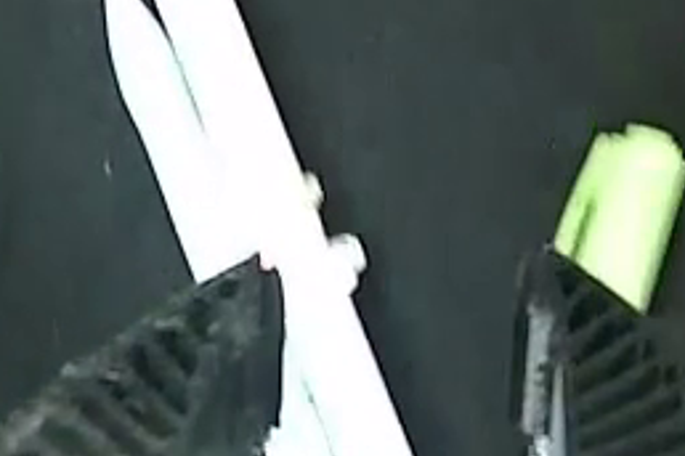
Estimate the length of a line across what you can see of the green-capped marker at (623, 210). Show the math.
Physical span ~ 1.8 cm
Endpoints: (568, 195), (673, 225)
Span in the image = sqrt((673 - 568)**2 + (225 - 195)**2) = 109 px
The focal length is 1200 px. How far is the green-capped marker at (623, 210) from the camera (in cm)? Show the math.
Depth = focal length * physical span / span in the image = 1200 * 1.8 / 109 = 19.8 cm
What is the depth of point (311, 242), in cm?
20.0
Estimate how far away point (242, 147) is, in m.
0.199
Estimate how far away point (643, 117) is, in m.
0.207
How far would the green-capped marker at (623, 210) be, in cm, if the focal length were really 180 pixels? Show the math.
Depth = focal length * physical span / span in the image = 180 * 1.8 / 109 = 3.0 cm
